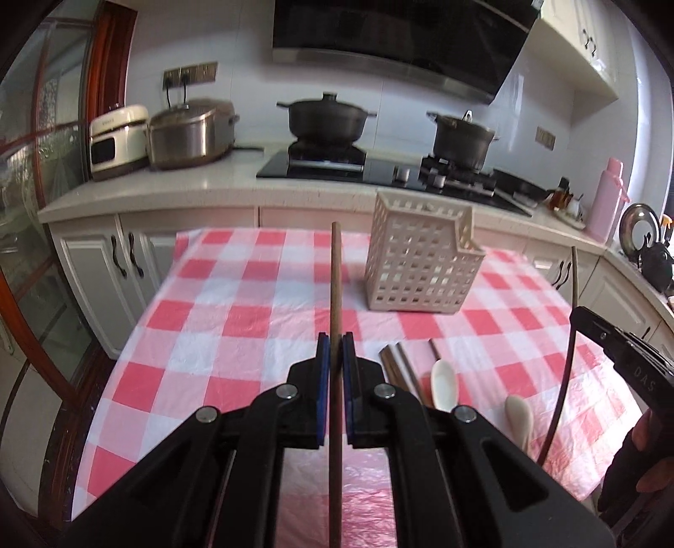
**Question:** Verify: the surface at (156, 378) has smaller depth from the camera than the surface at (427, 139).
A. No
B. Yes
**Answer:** B

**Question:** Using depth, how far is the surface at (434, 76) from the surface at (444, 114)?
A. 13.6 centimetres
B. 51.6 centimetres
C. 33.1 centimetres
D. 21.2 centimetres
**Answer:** D

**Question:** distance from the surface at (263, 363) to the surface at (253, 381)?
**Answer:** 2.5 centimetres.

